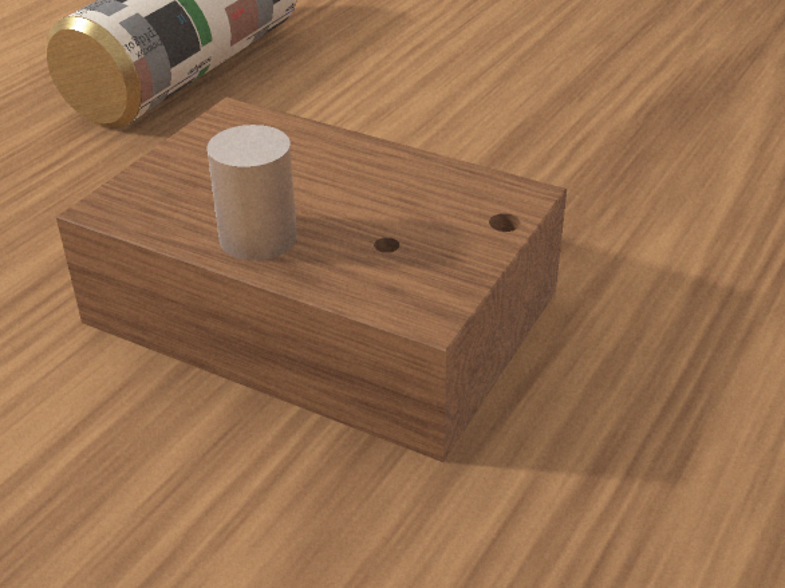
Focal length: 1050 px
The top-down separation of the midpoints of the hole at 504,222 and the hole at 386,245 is 0.041 m.
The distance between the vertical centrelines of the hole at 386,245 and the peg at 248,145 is 0.041 m.
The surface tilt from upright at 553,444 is 90 deg.
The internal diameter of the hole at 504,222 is 0.011 m.
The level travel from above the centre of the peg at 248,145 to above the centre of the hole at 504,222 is 0.080 m.
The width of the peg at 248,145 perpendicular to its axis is 0.025 m.
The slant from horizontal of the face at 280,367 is 90 deg.
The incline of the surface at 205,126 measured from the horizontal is 0 deg.
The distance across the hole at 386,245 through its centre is 0.008 m.
